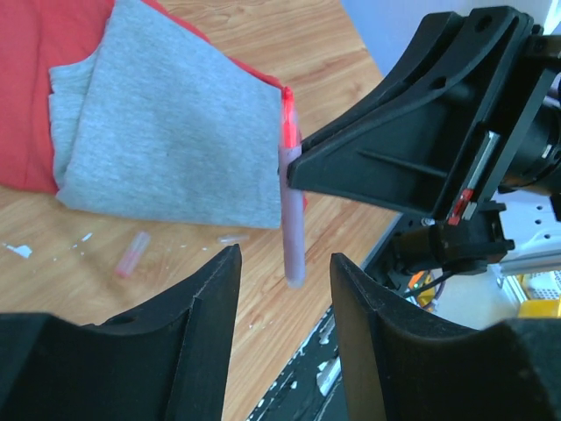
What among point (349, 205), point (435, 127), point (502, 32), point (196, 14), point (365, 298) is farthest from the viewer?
point (349, 205)

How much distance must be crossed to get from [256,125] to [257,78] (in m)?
0.085

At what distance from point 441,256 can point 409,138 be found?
31.8 cm

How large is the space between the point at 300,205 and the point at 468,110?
0.298 ft

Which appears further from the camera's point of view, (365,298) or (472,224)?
(472,224)

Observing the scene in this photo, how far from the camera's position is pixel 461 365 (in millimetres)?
42

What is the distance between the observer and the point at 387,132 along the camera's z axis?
16.1 centimetres

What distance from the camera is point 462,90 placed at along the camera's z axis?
15.6cm

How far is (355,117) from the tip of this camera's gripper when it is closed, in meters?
0.077

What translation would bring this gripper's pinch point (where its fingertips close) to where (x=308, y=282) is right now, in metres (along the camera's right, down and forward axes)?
(0.026, 0.062, 0.248)

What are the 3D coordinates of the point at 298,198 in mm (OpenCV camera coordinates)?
(6, -7, 164)

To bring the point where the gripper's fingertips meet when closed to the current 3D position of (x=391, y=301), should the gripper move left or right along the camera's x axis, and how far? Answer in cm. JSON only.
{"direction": "right", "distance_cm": 2.9}

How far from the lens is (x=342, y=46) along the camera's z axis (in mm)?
585

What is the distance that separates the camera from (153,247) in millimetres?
298

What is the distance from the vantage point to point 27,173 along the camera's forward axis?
240 millimetres

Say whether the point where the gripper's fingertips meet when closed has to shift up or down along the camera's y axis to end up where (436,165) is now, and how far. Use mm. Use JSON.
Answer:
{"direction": "up", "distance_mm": 43}

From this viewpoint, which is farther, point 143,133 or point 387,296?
point 143,133

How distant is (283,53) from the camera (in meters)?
0.481

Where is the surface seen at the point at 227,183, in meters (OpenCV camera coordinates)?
(-0.055, -0.028, 0.324)

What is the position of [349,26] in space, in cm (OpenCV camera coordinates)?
(11.6, -34.1, 62.1)

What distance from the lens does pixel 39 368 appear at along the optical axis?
0.122 feet

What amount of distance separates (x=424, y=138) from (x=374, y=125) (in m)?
0.032

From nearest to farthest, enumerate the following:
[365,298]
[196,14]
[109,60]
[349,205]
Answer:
[365,298] → [109,60] → [196,14] → [349,205]

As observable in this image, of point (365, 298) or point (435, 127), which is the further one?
point (435, 127)

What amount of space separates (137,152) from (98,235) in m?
0.074

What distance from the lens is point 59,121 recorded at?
0.819 ft

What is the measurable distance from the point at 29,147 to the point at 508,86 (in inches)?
11.71
